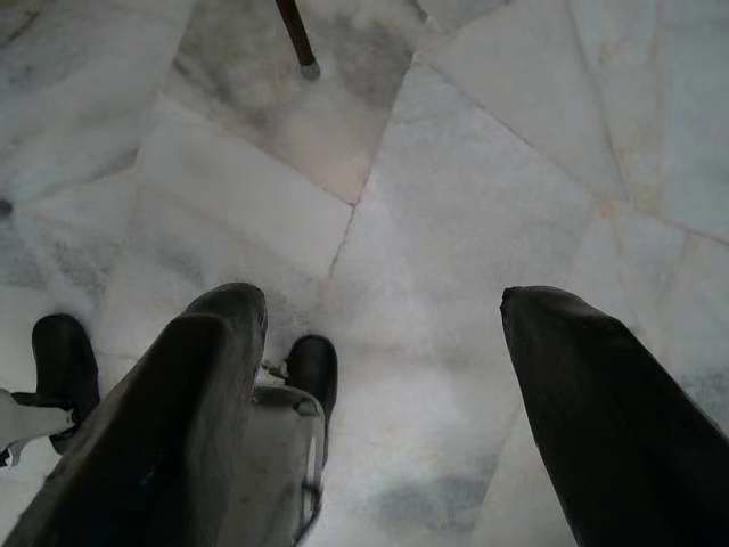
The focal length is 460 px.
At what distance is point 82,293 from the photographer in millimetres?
625

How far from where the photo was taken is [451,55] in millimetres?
643

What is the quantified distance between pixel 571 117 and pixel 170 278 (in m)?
0.606

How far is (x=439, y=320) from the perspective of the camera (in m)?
0.642

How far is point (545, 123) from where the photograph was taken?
2.131 feet

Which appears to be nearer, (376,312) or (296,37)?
(296,37)

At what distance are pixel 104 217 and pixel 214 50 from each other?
0.275 metres

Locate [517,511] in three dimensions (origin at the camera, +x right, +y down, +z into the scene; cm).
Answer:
(21.8, 33.8, 64.4)

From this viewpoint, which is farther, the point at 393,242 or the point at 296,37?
the point at 393,242

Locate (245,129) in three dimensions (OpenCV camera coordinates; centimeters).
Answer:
(-16.2, -19.5, 63.4)

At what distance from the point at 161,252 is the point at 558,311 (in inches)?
24.87

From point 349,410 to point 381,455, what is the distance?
7.7 cm

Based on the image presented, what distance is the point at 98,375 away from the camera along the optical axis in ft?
2.057

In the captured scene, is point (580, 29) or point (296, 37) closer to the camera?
point (296, 37)

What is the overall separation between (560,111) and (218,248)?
1.707ft

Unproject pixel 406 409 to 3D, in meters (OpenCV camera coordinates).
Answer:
(0.060, 0.194, 0.640)

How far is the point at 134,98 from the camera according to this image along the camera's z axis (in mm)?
630

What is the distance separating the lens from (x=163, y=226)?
0.630m

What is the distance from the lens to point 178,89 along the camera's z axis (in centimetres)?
63.2

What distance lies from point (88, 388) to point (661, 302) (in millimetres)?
796

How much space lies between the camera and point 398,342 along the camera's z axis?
64.1 centimetres
